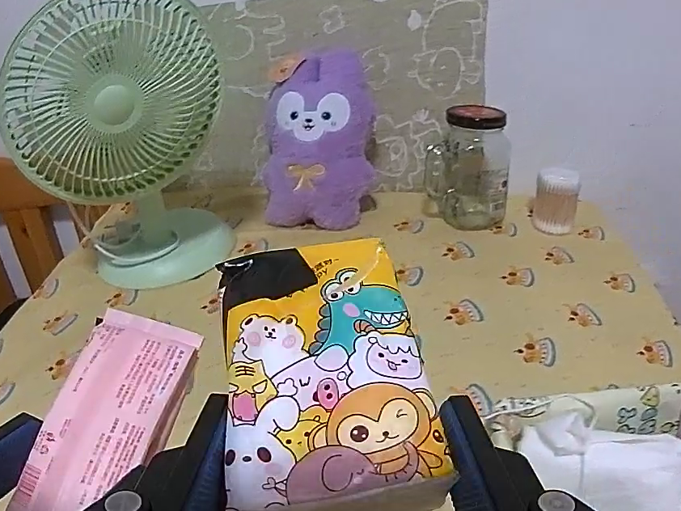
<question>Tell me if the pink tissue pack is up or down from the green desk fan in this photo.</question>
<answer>Down</answer>
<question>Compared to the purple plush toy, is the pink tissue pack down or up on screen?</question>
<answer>Down</answer>
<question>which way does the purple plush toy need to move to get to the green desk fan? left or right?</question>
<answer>Left</answer>
